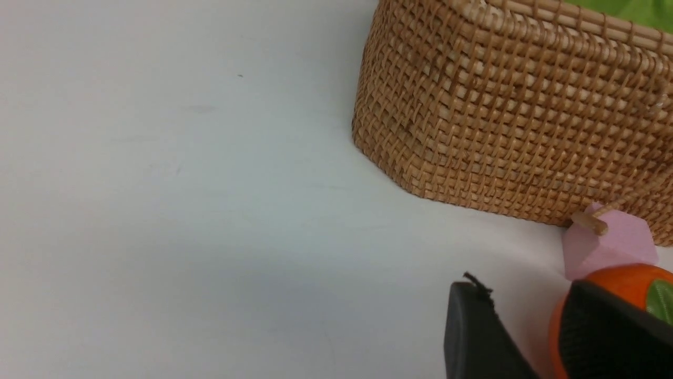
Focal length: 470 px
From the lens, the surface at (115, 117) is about 0.293 m away.
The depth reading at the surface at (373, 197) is 0.294 m.
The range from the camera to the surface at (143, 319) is 0.207 m.
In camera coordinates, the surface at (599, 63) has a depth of 0.227 m.
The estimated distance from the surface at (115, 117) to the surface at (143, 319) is 0.143 m.
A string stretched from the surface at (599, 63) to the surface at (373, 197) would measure 0.138 m.
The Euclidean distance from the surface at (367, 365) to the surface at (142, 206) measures 0.140 m.
